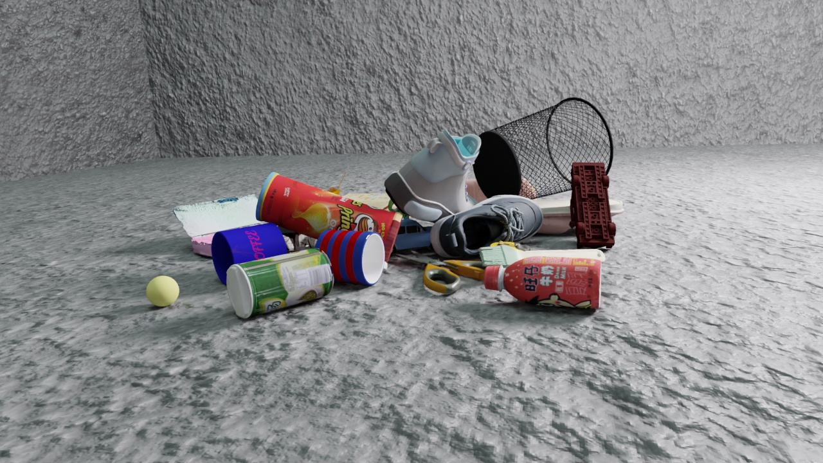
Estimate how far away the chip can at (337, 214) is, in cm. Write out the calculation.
Edges: (259, 192), (396, 237)
Actual size across the view ~ 22.5 cm
Apparent size = sqrt((396 - 259)**2 + (237 - 192)**2) = 144 px
Focal length ~ 590 px
Distance from the camera = focal length * actual size / apparent size = 590 * 22.5 / 144 = 92.2 cm
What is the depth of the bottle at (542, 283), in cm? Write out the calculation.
Edges: (484, 278), (600, 284)
Actual size across the view ~ 14.2 cm
Apparent size = sqrt((600 - 484)**2 + (284 - 278)**2) = 116 px
Distance from the camera = focal length * actual size / apparent size = 590 * 14.2 / 116 = 72.2 cm
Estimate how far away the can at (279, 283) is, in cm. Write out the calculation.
Edges: (227, 293), (332, 271)
Actual size across the view ~ 13.6 cm
Apparent size = sqrt((332 - 227)**2 + (293 - 271)**2) = 107 px
Distance from the camera = focal length * actual size / apparent size = 590 * 13.6 / 107 = 75.0 cm
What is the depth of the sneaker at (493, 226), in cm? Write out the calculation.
Edges: (431, 244), (539, 207)
Actual size across the view ~ 18.7 cm
Apparent size = sqrt((539 - 431)**2 + (244 - 207)**2) = 114 px
Distance from the camera = focal length * actual size / apparent size = 590 * 18.7 / 114 = 96.8 cm
